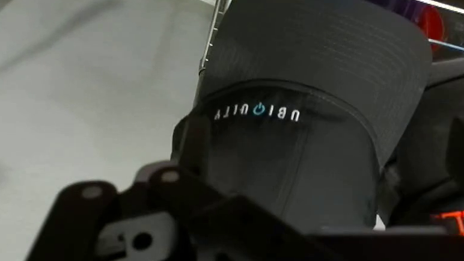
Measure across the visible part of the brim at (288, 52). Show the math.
Real size ≈ 16.4 cm
Edges: (218, 27), (419, 99)
Apparent size = sqrt((419 - 218)^2 + (99 - 27)^2) = 214 px
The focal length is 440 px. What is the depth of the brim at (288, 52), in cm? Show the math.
Distance = focal length * real size / apparent size = 440 * 16.4 / 214 = 33.7 cm
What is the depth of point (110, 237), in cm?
10.4
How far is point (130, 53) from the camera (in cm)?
98.7
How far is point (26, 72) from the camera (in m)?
0.812
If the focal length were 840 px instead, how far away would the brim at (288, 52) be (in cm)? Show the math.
Distance = focal length * real size / apparent size = 840 * 16.4 / 214 = 64.4 cm
